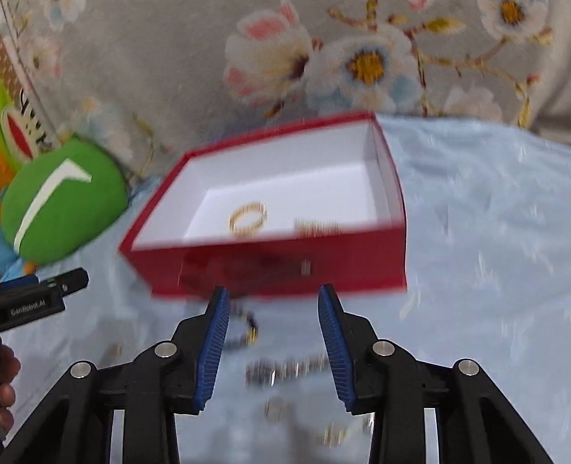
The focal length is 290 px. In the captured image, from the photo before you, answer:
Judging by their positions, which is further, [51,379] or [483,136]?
[483,136]

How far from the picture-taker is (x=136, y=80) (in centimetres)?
47.6

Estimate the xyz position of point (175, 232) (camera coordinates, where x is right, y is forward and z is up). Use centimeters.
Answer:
(-17.1, 43.3, -0.2)

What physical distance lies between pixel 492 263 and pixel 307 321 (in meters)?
0.216

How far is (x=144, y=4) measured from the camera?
1.165 feet

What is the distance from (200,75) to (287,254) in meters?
0.407

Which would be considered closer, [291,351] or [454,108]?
[291,351]

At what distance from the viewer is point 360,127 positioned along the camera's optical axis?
0.412 m

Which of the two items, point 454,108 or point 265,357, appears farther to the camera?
point 454,108

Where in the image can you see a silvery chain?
(286, 370)

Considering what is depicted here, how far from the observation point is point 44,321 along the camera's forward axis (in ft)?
1.196

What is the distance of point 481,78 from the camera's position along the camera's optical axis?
1.268ft

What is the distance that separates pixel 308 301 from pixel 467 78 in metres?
0.474

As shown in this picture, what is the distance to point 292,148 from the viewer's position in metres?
0.455

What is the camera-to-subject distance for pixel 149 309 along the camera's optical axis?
1.131ft

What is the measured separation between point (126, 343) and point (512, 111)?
2.444ft

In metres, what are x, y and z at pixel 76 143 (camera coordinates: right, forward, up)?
(-0.541, 0.591, 0.227)

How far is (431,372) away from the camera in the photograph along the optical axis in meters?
0.069
